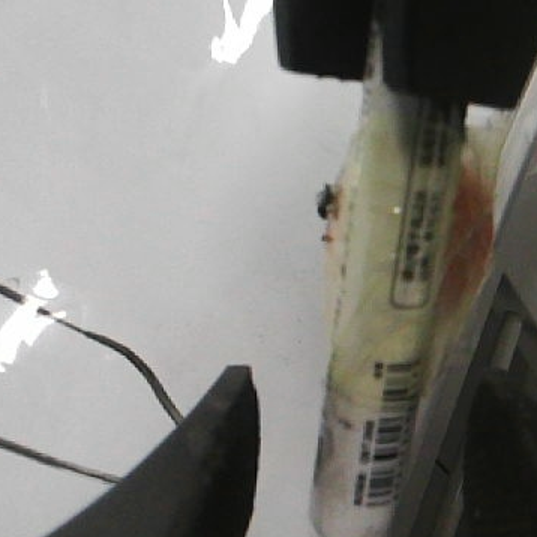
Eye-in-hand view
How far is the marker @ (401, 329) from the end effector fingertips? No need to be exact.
approximately 2 centimeters
